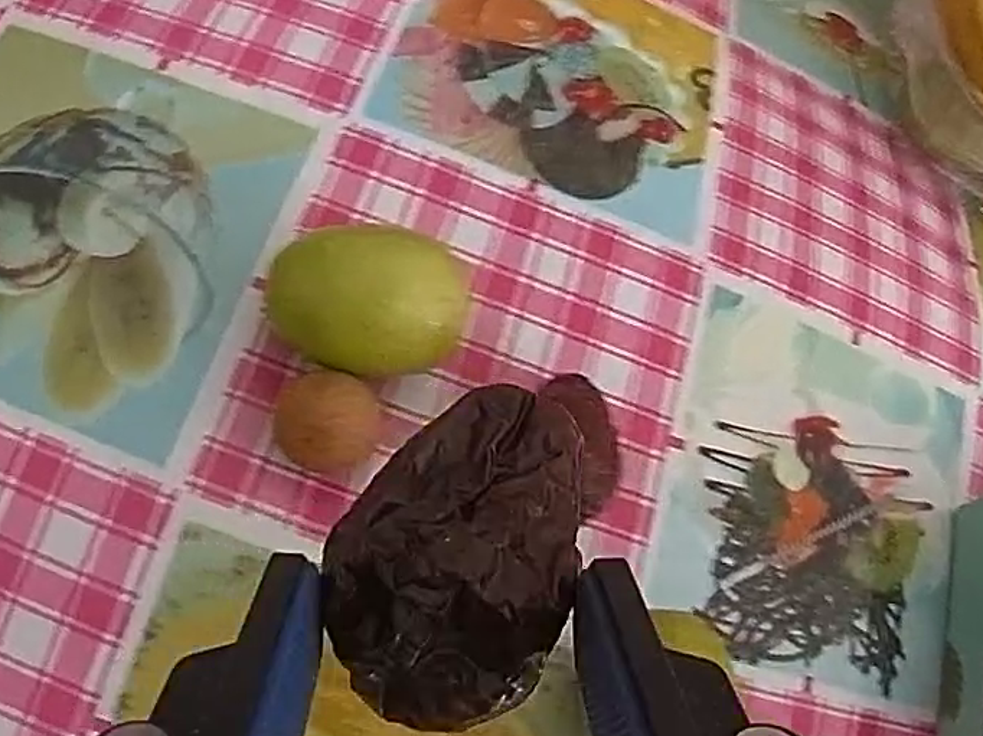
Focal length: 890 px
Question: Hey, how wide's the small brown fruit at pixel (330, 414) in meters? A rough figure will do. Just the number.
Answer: 0.03

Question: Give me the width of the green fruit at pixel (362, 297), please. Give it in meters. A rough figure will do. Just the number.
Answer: 0.05

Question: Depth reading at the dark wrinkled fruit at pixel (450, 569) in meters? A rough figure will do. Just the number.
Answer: 0.12

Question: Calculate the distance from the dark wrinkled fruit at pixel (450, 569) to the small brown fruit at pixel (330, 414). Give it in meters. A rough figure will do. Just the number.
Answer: 0.10

